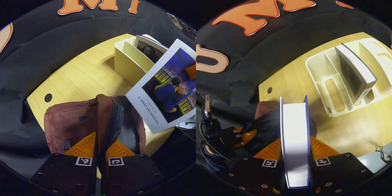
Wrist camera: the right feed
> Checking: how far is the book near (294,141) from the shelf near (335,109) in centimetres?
32.4 cm
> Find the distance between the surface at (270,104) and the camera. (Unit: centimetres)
46.7 cm
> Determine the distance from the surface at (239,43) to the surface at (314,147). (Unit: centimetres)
50.1 cm
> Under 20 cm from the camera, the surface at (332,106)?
No
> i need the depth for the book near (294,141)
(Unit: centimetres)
10.5 cm
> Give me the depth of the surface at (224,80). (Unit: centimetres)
50.1 cm
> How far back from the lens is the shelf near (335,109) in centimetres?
36.6 cm
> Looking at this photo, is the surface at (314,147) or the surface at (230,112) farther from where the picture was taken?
The surface at (230,112)
